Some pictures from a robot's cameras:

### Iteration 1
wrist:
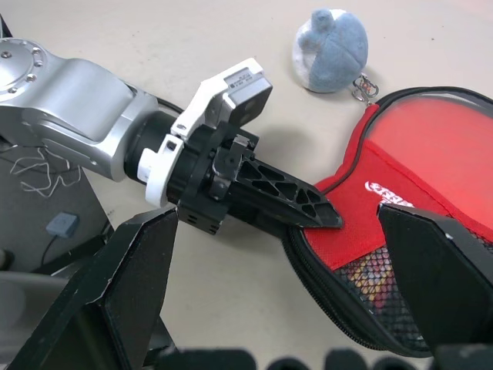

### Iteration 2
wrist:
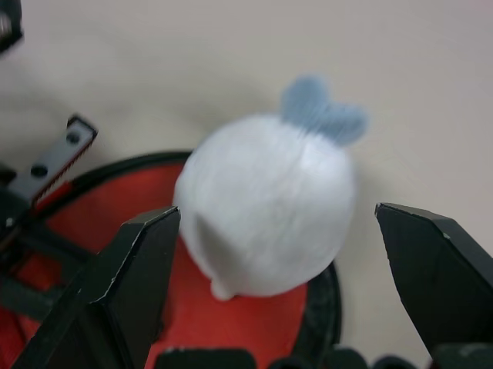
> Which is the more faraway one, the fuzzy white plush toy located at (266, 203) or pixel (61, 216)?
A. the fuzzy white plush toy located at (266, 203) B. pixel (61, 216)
B
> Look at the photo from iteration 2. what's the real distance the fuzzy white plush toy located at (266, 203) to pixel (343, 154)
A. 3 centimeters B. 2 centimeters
A
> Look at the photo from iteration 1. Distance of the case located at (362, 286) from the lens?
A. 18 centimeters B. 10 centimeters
A
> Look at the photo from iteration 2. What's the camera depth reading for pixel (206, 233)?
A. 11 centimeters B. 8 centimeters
A
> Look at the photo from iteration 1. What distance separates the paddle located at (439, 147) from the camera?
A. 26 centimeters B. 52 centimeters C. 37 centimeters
A
